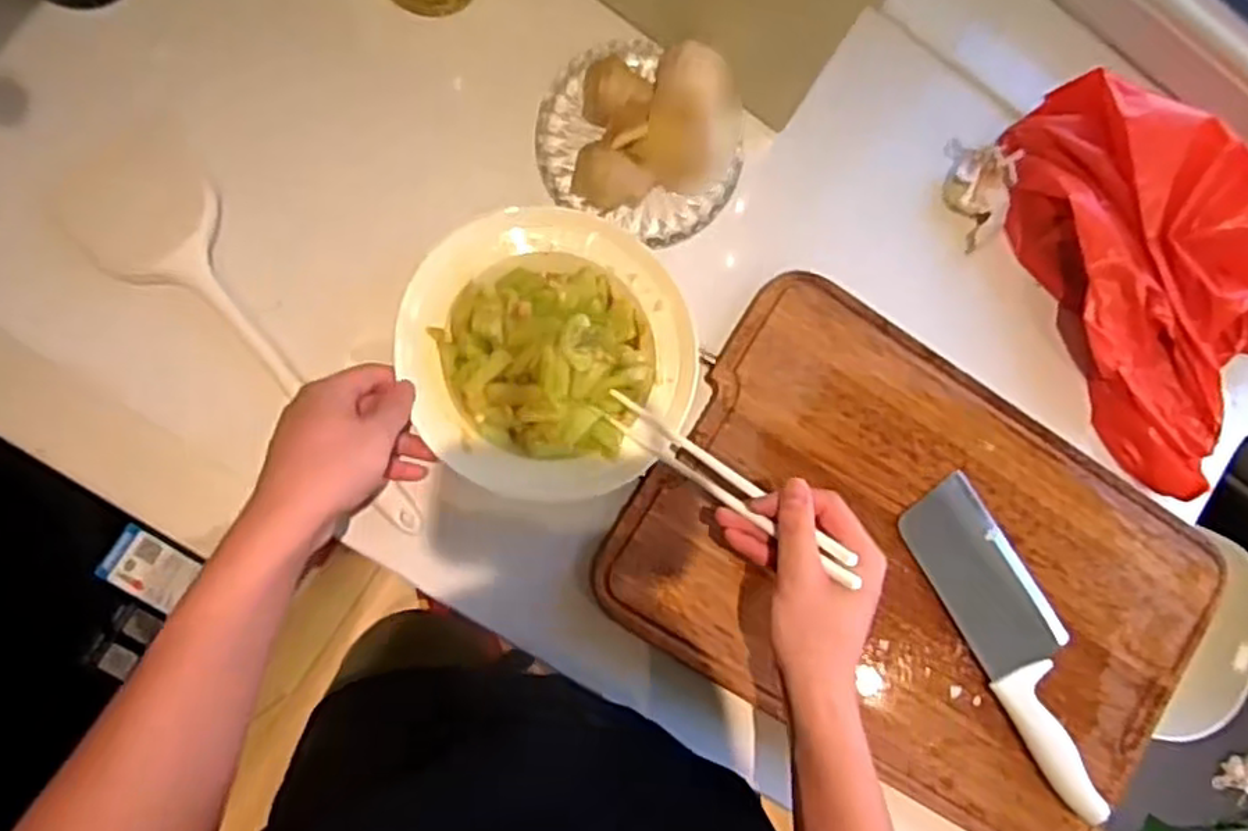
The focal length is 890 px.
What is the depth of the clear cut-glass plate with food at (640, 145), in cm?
64.1
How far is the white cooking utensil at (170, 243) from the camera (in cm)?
60.1
